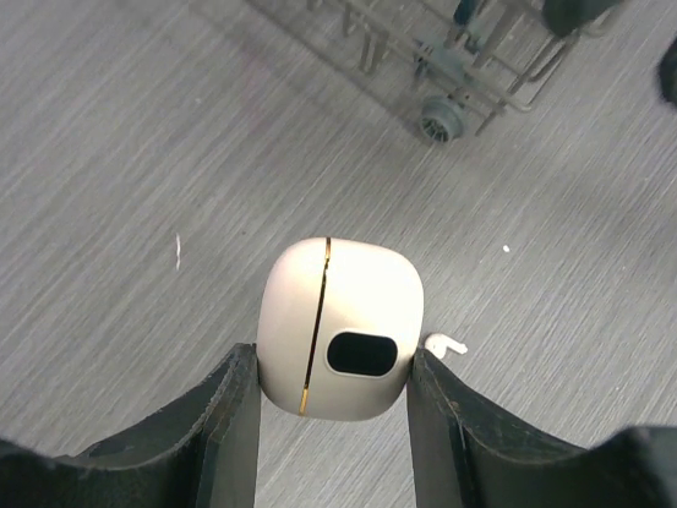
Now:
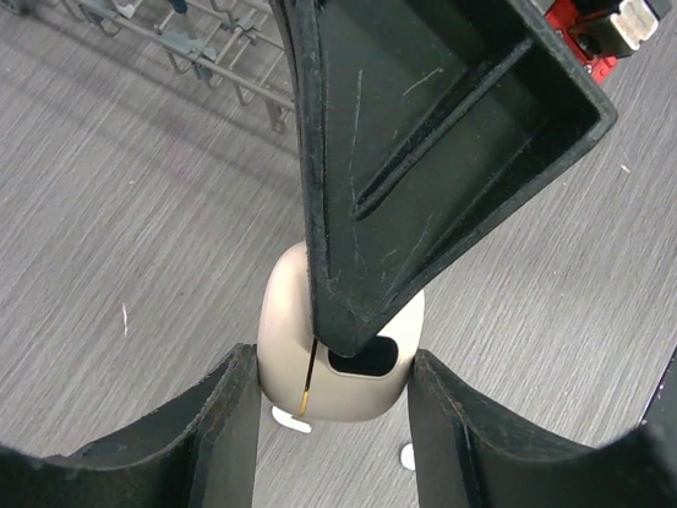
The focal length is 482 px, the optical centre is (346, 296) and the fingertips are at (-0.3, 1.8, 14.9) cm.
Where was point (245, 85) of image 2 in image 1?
[355, 7]
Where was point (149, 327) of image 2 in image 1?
[205, 264]
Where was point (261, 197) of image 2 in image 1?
[339, 141]
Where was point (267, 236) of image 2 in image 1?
[341, 185]
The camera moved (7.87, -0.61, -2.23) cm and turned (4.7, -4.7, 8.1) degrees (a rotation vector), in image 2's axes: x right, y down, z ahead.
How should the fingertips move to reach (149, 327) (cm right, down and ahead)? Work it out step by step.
Same point in image 1: (205, 264)
Lens distortion: small
Without the rotation = (205, 264) rotated by (-4.7, 4.7, -8.1) degrees = (247, 321)
Disparity in x = 247 - 149 = 98 px
Pixels from centre = 247 - 346 = -99 px
Depth = (focal length · move right - pixels from centre · move ahead) / disparity = (482 · 7.87 - (-99) · (-2.23)) / 98 = (3793.34 - 220.77) / 98 = 3572.57 / 98 = 36.5 cm
Right of the camera = (x - centre x) · depth / focal length = (149 - 346) · 36.5 / 482 = -14.9 cm
Down from the camera = (y - centre y) · depth / focal length = (327 - 296) · 36.5 / 482 = 2.3 cm
From the fingertips = (right, down, depth) - fingertips = (-14.9, 2.3, 36.5) - (-0.3, 1.8, 14.9) = (-14.6, 0.5, 21.6) cm
Between the fingers? no
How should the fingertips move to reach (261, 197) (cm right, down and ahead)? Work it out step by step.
Same point in image 1: (339, 141)
Lens distortion: small
Without the rotation = (339, 141) rotated by (-4.7, 4.7, -8.1) degrees = (360, 183)
Disparity in x = 360 - 261 = 99 px
Pixels from centre = 360 - 346 = 14 px
Depth = (focal length · move right - pixels from centre · move ahead) / disparity = (482 · 7.87 - 14 · (-2.23)) / 99 = (3793.34 - (-31.22)) / 99 = 3824.56 / 99 = 38.6 cm
Right of the camera = (x - centre x) · depth / focal length = (261 - 346) · 38.6 / 482 = -6.8 cm
Down from the camera = (y - centre y) · depth / focal length = (197 - 296) · 38.6 / 482 = -7.9 cm
From the fingertips = (right, down, depth) - fingertips = (-6.8, -7.9, 38.6) - (-0.3, 1.8, 14.9) = (-6.5, -9.7, 23.7) cm
Between the fingers? no
